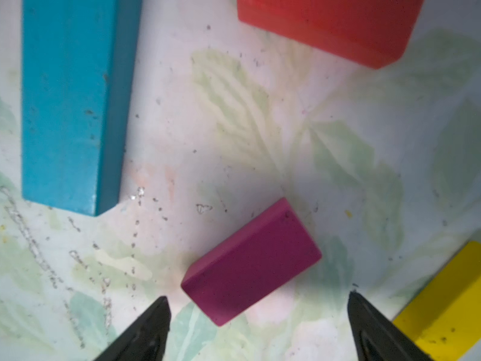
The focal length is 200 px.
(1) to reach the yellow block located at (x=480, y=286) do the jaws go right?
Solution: Yes.
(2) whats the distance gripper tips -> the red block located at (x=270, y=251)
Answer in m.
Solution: 0.026 meters.
